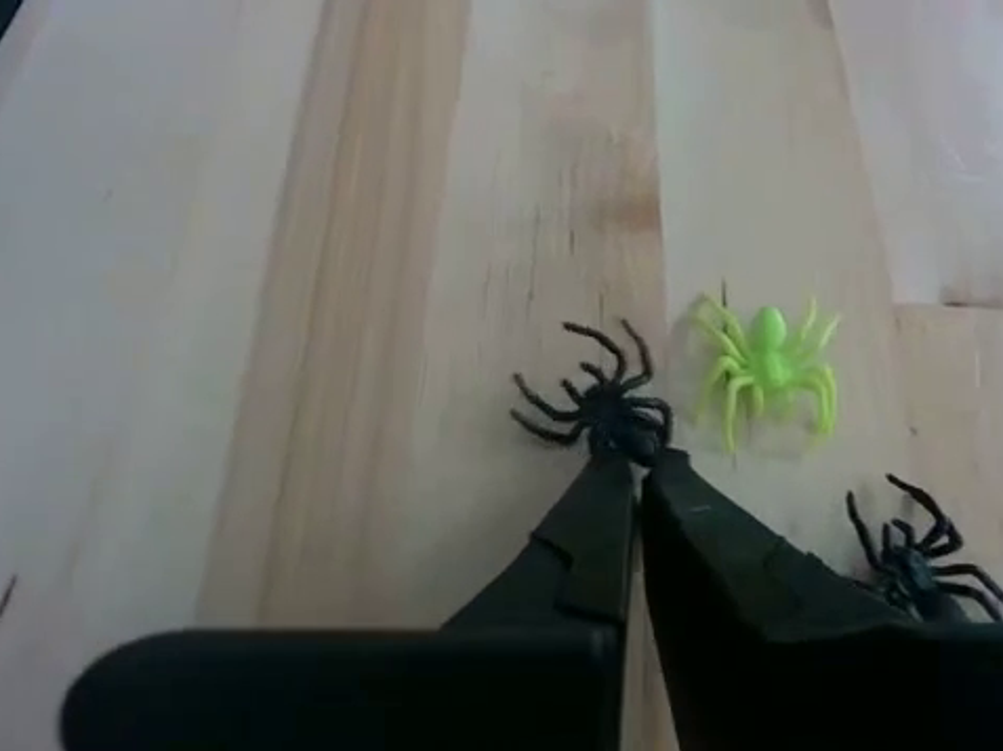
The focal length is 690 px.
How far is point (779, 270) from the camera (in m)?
0.134
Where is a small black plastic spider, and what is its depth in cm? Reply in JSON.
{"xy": [625, 430], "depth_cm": 11.6}
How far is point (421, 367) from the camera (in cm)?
11.8
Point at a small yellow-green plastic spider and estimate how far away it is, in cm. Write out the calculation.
Location: (770, 367)
Edge pixels: (710, 374), (834, 377)
Size in the image = sqrt((834 - 710)^2 + (377 - 374)^2) = 124 px
True size: about 2.2 cm
Distance from the camera = focal length * true size / size in the image = 690 * 2.2 / 124 = 12.2 cm
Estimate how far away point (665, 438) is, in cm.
11.6
